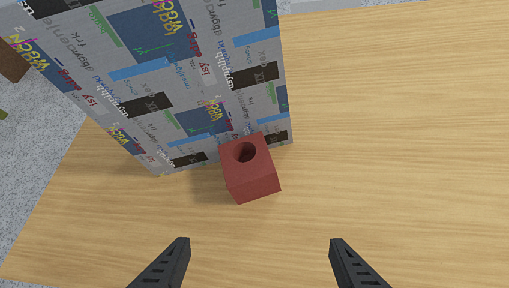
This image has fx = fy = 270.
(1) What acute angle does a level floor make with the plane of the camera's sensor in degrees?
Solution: 35°
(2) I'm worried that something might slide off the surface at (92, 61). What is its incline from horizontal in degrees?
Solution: 90°
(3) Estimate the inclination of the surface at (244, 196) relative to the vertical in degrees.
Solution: 0°
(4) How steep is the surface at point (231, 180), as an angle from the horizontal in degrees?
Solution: 0°
